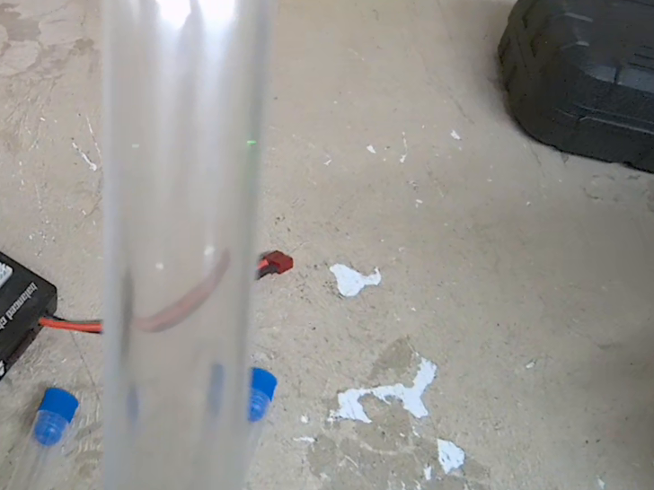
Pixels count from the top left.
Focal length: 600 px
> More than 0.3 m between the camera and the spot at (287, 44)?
Yes.
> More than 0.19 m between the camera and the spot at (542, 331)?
Yes.
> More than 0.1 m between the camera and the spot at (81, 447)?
Yes.
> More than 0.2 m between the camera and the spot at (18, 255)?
Yes.
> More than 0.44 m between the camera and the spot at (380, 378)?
No.
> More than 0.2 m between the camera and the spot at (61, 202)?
Yes.
